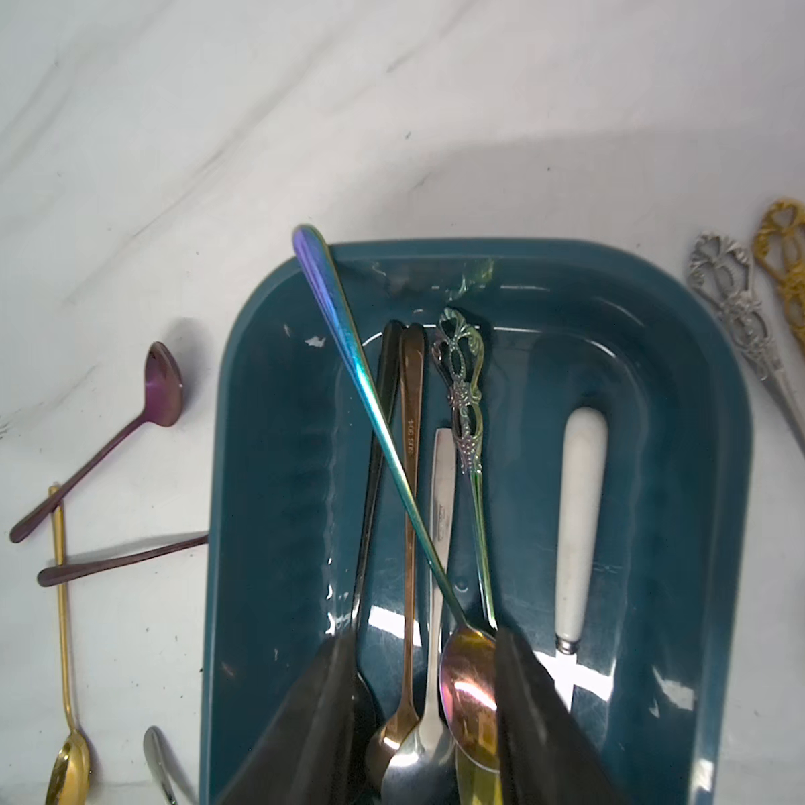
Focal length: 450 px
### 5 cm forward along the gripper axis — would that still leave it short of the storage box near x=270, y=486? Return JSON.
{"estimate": true}

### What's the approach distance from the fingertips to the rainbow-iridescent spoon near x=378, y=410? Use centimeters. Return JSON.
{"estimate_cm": 7.8}

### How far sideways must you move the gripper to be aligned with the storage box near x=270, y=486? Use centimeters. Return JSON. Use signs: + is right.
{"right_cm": -6.5}

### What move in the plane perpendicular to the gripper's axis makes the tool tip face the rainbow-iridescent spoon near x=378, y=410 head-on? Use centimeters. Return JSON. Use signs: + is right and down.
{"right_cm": -1.7, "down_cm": -1.5}

